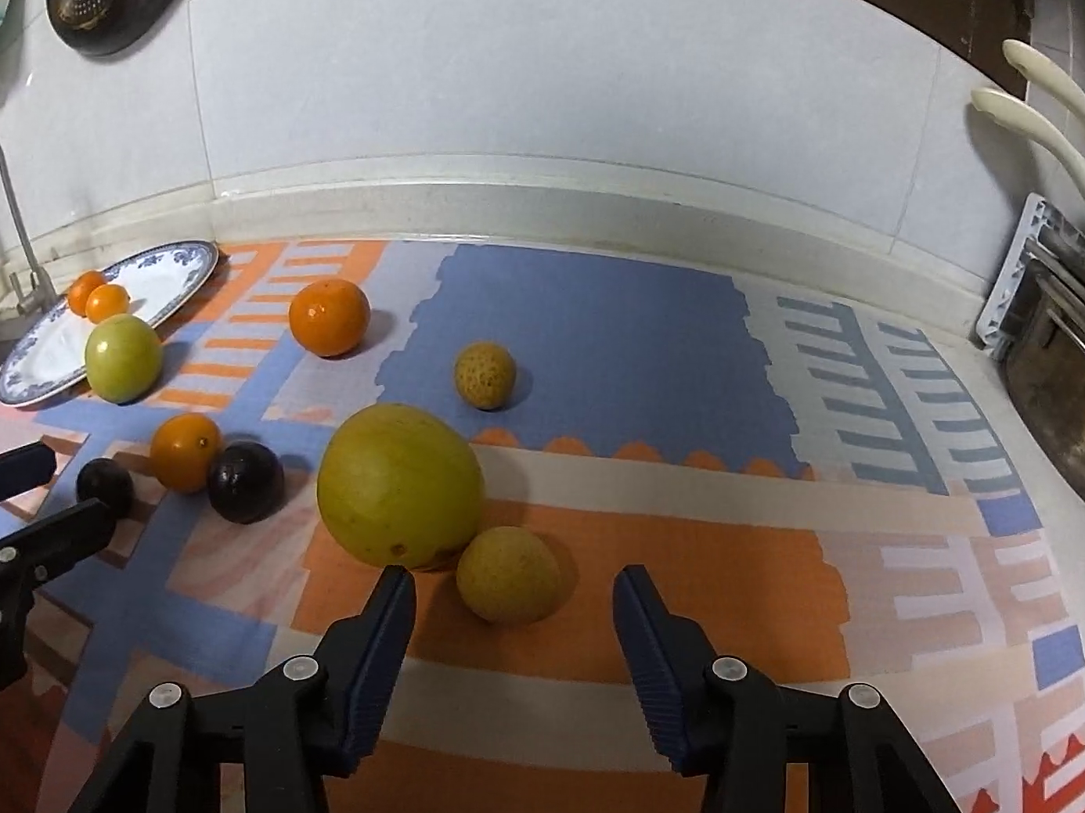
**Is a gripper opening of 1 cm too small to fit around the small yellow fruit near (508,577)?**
Yes.

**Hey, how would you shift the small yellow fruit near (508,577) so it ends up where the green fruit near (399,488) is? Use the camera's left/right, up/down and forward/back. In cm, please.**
2.8 cm left, 2.3 cm up, 0.1 cm back.

